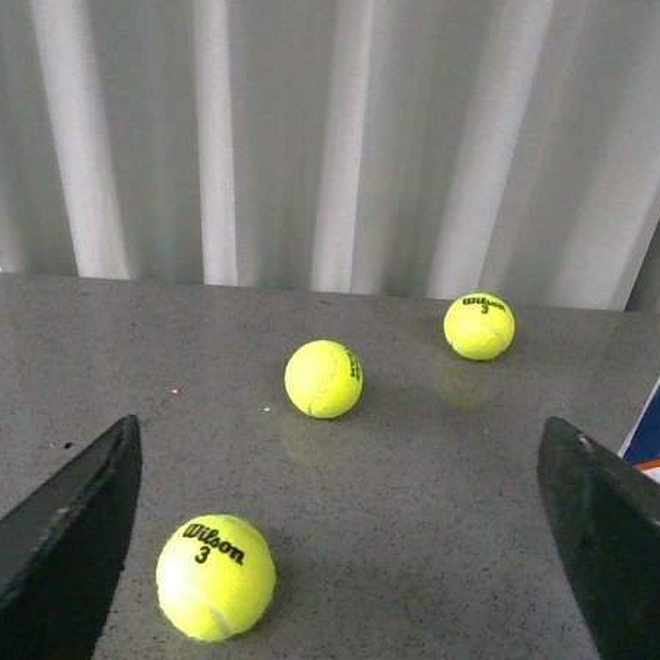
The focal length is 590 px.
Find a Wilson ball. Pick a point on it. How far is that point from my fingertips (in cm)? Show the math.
Where the fingertips would meet: pixel (332, 440), depth ≈ 10.2 cm
Wilson ball: pixel (215, 577), depth ≈ 31.3 cm
Ahead = object depth − fingertip depth = 31.3 − 10.2 = 21.1 cm
Right of the fingertips ≈ -4.4 cm
Down from the fingertips ≈ 11.9 cm
Distance = √(ahead² + right² + down²) = √(21.1² + (-4.4)² + 11.9²) = 24.6 cm
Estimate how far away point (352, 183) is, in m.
0.638
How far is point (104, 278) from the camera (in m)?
0.722
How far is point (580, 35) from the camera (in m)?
0.560
